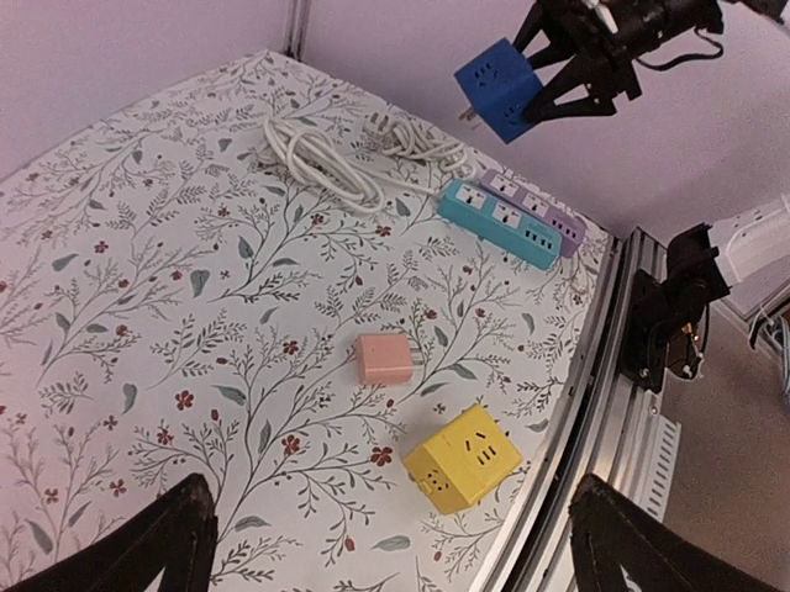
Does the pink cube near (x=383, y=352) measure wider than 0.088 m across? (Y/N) N
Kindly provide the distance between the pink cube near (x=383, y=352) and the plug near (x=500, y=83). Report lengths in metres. 0.24 m
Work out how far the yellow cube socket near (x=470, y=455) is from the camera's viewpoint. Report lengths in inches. 11 in
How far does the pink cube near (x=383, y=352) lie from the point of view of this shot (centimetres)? 35 cm
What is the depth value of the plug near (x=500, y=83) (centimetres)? 30 cm
